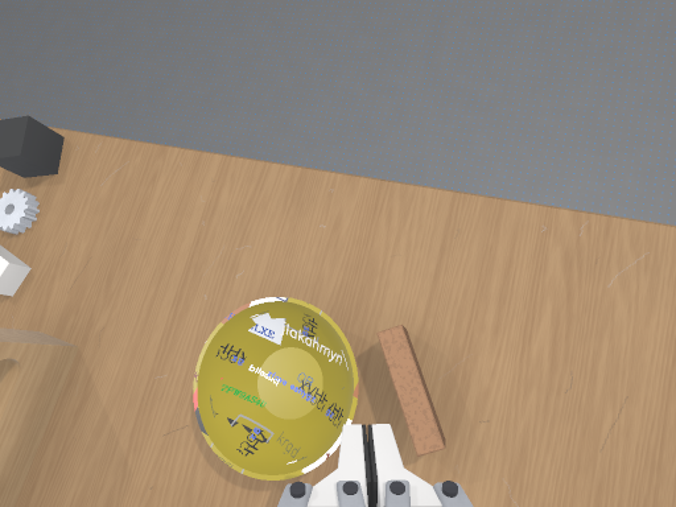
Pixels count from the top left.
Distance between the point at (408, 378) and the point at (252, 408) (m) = 0.108
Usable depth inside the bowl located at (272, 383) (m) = 0.031
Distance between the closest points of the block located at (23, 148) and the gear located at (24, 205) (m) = 0.015
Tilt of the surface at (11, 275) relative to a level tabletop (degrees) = 89
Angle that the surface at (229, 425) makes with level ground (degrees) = 50
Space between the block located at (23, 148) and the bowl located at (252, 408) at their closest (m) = 0.234
